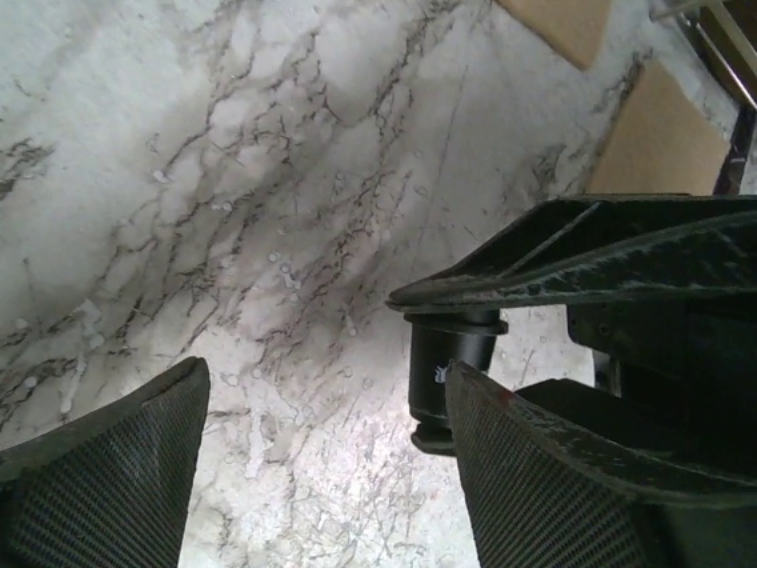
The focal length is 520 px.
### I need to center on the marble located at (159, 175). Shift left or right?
left

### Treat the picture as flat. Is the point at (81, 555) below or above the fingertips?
below

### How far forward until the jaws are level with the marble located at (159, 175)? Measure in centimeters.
approx. 11.7 cm

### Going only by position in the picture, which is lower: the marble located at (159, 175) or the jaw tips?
the jaw tips

